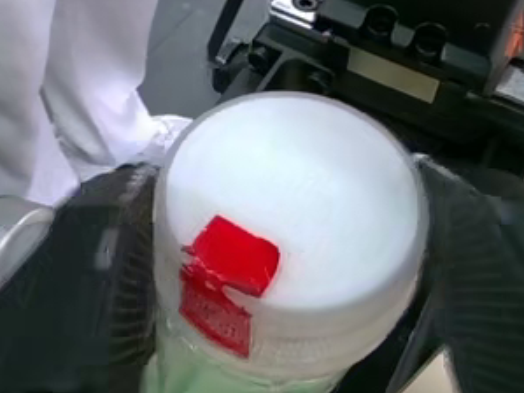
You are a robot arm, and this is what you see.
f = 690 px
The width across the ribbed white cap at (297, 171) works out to 3 centimetres.
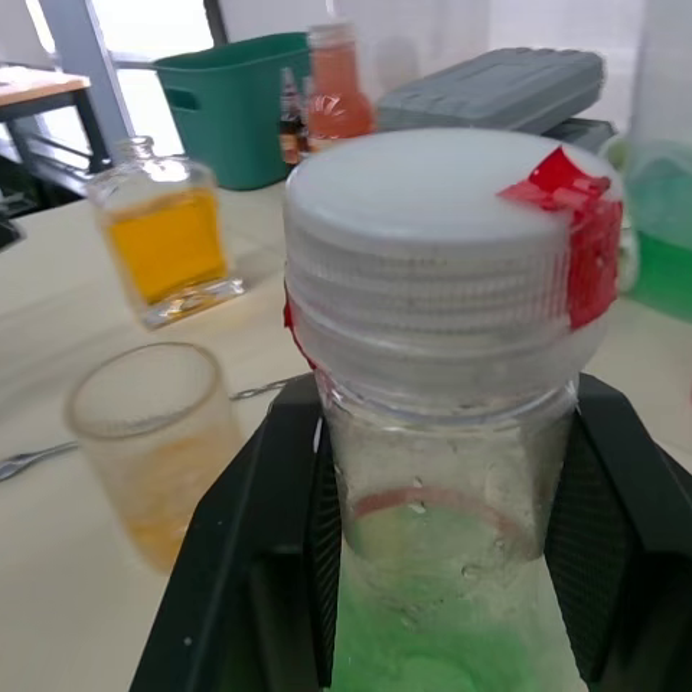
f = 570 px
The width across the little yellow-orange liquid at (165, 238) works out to 8 centimetres.
